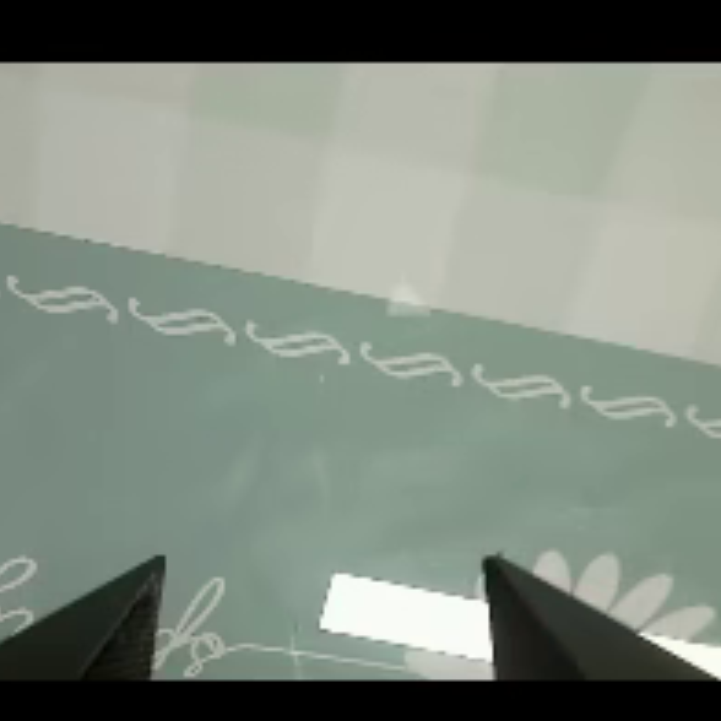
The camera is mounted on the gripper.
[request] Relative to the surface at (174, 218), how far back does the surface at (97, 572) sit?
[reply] ~4.1 centimetres
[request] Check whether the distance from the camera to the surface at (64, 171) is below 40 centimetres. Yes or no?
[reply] Yes
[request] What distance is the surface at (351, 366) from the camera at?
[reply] ~27.8 centimetres
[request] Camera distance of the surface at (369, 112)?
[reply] ~25.0 centimetres
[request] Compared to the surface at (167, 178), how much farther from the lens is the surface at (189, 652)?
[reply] ~6.1 centimetres
